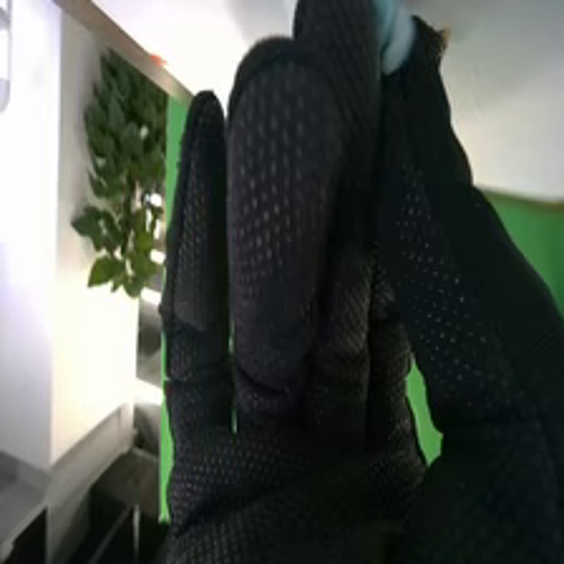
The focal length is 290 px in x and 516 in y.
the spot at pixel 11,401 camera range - 243 cm
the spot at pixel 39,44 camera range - 219 cm
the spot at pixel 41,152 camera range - 226 cm
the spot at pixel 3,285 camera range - 235 cm
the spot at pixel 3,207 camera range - 231 cm
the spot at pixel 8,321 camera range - 238 cm
